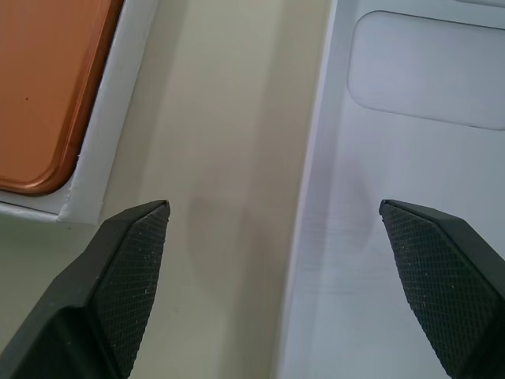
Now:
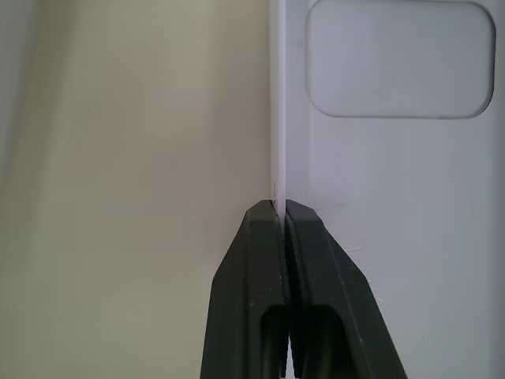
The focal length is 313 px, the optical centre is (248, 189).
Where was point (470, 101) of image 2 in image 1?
out of view
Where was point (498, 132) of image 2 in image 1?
out of view
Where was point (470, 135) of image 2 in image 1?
out of view
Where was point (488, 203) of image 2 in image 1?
out of view
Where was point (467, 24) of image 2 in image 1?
out of view
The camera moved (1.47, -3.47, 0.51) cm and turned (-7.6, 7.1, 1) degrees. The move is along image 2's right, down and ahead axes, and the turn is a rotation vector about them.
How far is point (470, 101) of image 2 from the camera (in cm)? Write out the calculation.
Match in image 1: out of view, so can't triangulate
Estimated depth ≈ 10.7 cm
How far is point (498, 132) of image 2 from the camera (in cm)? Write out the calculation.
Match in image 1: out of view, so can't triangulate
Estimated depth ≈ 10.8 cm
